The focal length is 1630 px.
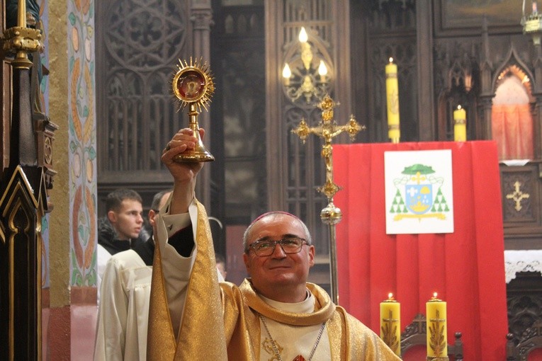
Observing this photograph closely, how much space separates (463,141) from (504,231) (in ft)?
12.3

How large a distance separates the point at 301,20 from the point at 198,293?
43.0ft

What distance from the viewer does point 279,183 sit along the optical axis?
17.3 m

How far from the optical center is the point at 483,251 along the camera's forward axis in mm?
12076

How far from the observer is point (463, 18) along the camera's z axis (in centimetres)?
1975

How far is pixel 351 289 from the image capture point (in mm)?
12190

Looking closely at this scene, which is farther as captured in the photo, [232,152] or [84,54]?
[232,152]

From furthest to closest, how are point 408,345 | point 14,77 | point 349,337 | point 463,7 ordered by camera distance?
point 463,7 → point 408,345 → point 349,337 → point 14,77

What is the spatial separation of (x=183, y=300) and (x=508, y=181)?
12.3 metres

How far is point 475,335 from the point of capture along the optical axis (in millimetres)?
11969

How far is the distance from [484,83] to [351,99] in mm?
1529

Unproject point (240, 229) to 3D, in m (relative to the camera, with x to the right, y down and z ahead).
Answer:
(-0.38, 0.61, 20.23)

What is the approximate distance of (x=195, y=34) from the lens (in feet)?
58.7

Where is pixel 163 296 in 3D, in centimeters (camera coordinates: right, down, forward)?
(-30, 32, 450)

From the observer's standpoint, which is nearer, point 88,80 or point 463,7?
point 88,80

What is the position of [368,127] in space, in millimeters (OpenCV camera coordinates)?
(1182, -638, 19670)

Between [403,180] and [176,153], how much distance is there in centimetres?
809

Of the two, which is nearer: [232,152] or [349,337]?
[349,337]

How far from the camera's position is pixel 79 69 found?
7.81 m

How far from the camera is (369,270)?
12.3m

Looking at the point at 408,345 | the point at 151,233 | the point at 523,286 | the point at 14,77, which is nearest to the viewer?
the point at 14,77

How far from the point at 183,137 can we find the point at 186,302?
48 cm

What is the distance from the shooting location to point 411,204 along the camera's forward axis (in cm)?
1227
